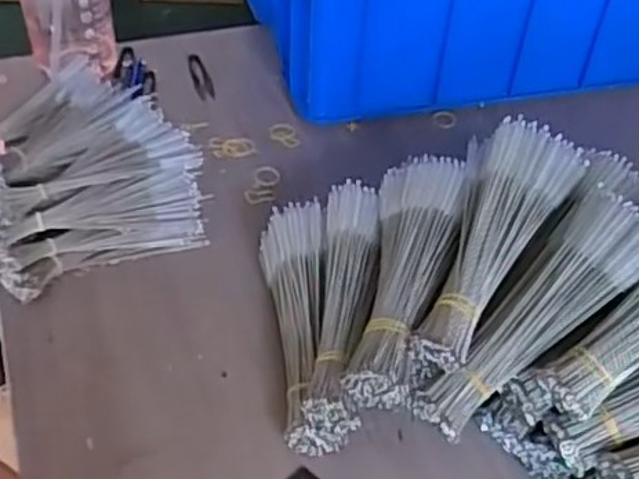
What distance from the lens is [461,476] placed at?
27.23 inches

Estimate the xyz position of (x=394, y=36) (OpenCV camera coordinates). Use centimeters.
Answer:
(9.6, -26.3, 102.1)

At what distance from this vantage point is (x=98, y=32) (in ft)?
3.478

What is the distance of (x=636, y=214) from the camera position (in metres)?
0.636

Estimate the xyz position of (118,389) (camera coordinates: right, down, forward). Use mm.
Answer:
(-183, 137, 721)

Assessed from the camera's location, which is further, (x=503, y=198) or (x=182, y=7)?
(x=182, y=7)

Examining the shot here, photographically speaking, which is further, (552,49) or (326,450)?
(552,49)

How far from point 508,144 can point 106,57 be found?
62.1 centimetres

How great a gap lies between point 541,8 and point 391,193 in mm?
441

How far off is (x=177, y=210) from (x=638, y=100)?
2.340 feet

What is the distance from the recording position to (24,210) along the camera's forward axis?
2.562 ft

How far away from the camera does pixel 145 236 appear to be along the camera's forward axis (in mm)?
842

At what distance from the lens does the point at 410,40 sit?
3.385ft

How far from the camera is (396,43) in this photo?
1.033 m

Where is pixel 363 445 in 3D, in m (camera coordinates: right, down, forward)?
(0.040, 0.187, 0.717)

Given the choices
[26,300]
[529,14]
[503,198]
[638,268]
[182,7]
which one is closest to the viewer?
[638,268]

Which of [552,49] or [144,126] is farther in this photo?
[552,49]

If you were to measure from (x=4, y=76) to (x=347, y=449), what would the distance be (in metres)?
0.699

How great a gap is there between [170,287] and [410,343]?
298mm

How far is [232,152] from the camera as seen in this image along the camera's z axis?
3.219 feet

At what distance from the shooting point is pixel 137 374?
734 millimetres

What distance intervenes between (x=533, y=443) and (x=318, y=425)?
0.184 metres

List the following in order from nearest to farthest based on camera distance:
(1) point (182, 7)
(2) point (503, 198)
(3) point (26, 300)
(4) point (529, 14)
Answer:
(2) point (503, 198) → (3) point (26, 300) → (4) point (529, 14) → (1) point (182, 7)
